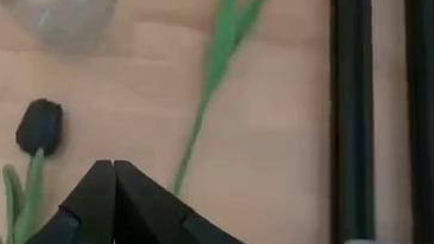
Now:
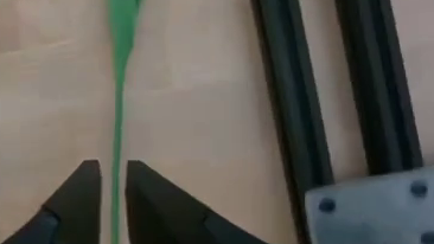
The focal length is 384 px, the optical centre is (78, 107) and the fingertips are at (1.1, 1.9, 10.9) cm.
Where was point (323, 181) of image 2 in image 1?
[365, 234]
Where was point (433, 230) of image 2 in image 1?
out of view
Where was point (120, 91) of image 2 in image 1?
[201, 113]
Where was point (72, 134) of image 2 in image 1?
[153, 135]
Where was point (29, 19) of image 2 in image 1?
[143, 39]
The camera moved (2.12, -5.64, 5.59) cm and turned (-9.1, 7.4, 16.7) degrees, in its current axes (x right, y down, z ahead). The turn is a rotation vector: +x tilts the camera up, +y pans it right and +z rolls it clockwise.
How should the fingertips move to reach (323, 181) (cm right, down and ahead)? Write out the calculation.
In image 1: (365, 234)
Lens distortion: small
Without the rotation = (365, 234) rotated by (9.1, -7.4, -16.7) degrees = (303, 91)
Parallax in y = 91 - 181 = -90 px
Pixels from centre = 91 - 107 = -16 px
Depth = (focal length * move down - pixels from centre * move ahead) / parallax = (384 * (-5.64) - (-16) * 5.59) / (-90) = (-2165.76 - (-89.44)) / (-90) = -2076.32 / (-90) = 23.1 cm
Right of the camera ~ 14.9 cm
Down from the camera ~ 4.5 cm
Offset = (right, down, depth) - fingertips = (14.9, 4.5, 23.1) - (1.1, 1.9, 10.9) = (13.8, 2.6, 12.2) cm
Between the fingers? no
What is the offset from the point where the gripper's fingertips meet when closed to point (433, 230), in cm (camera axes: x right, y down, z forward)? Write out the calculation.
In image 1: out of view, so can't triangulate
Estimated depth ~ 22.8 cm
Right of the camera ~ 21.3 cm
Down from the camera ~ 7.4 cm
Offset = (right, down, depth) - fingertips = (21.3, 7.4, 22.8) - (1.1, 1.9, 10.9) = (20.2, 5.5, 11.9) cm
Between the fingers? no
